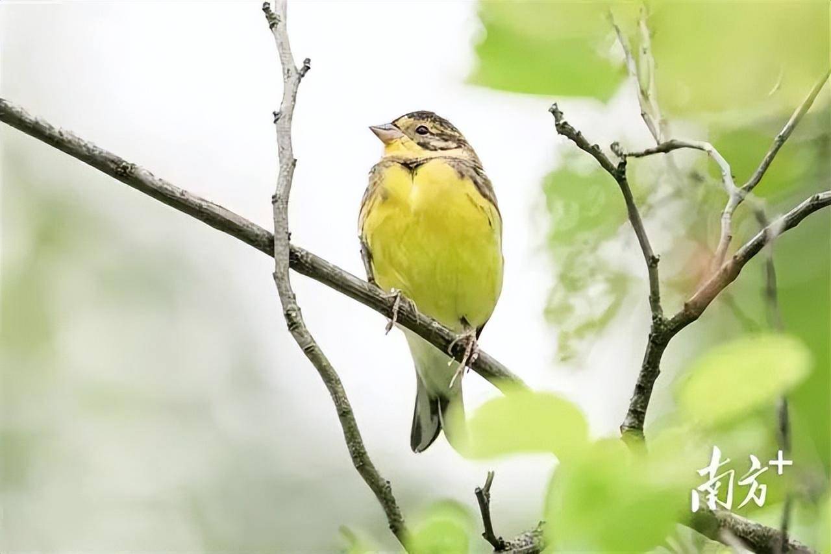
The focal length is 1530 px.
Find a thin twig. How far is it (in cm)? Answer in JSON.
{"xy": [626, 198], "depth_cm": 64.4}
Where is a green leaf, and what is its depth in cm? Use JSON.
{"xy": [743, 377], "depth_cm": 48.2}
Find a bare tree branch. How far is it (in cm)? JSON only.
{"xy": [700, 305], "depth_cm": 65.0}
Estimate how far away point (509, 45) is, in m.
0.631
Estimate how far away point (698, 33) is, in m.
0.649
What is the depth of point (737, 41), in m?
0.650
